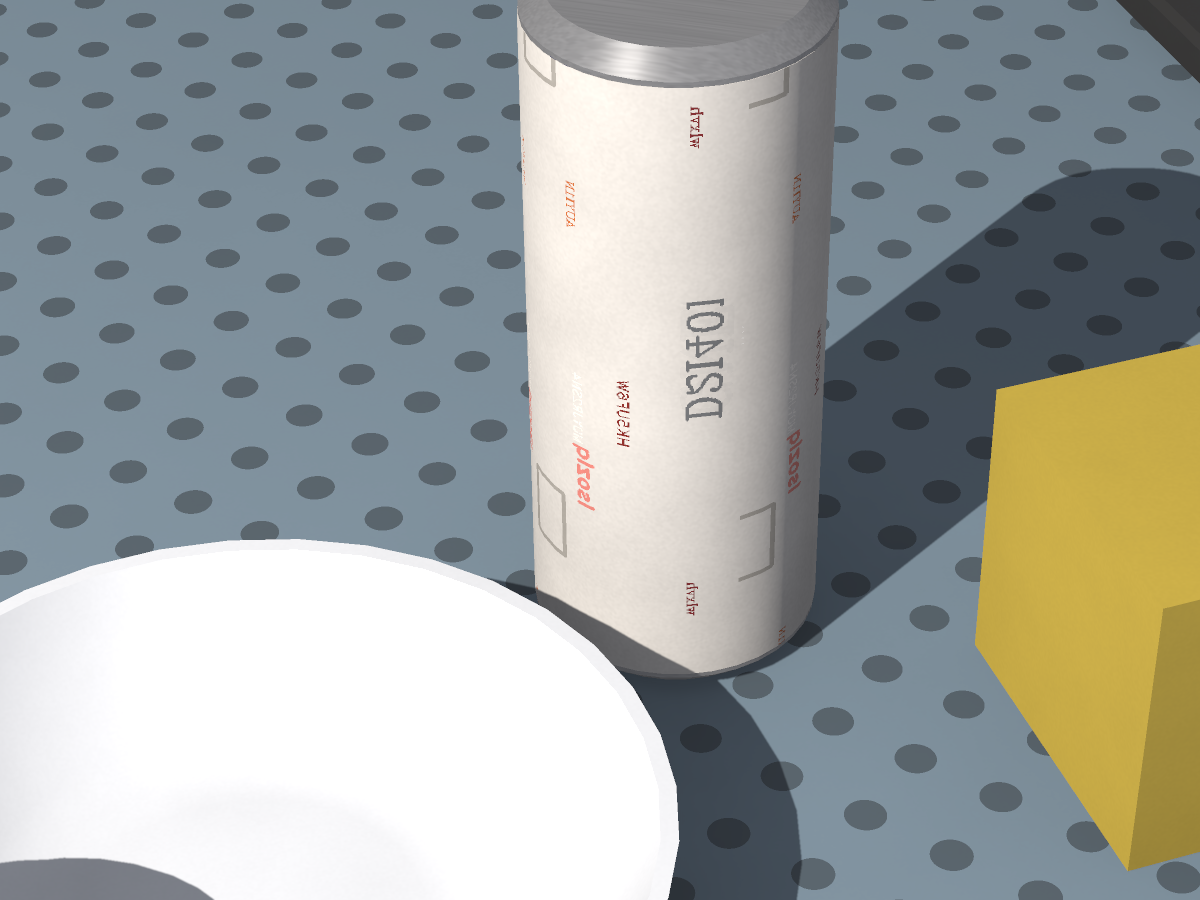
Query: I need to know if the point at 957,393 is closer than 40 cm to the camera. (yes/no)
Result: No.
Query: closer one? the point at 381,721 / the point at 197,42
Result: The point at 381,721.
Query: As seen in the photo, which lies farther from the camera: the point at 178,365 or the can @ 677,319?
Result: The point at 178,365.
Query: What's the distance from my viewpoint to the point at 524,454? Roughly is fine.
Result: 61 cm.
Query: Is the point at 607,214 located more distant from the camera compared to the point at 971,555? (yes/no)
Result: No.
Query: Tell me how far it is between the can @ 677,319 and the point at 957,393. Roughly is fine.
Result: 14 cm.
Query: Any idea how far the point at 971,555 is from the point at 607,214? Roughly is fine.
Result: 13 cm.
